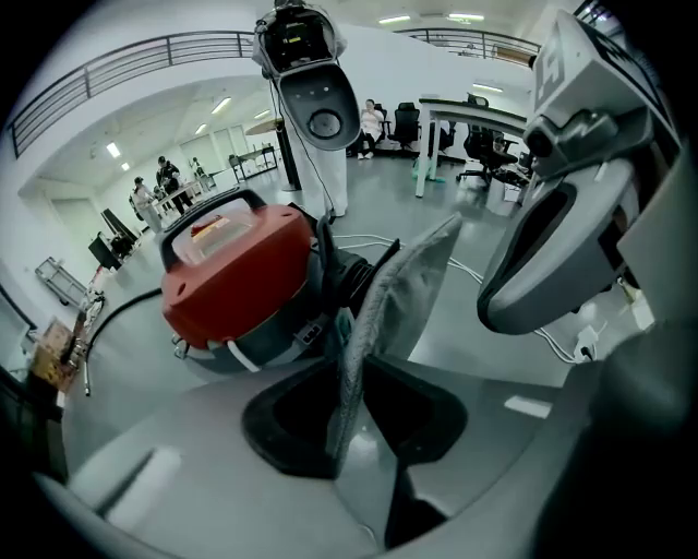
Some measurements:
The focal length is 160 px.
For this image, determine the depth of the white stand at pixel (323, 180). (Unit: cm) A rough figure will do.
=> About 96 centimeters.
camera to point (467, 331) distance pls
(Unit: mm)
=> About 464 millimeters.
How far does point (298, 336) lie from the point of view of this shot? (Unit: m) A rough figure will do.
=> About 0.17 meters.
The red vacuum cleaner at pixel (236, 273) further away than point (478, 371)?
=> Nope.
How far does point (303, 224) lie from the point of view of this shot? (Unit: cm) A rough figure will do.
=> About 17 centimeters.
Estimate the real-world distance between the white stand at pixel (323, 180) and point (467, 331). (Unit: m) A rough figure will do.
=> About 1.09 meters.
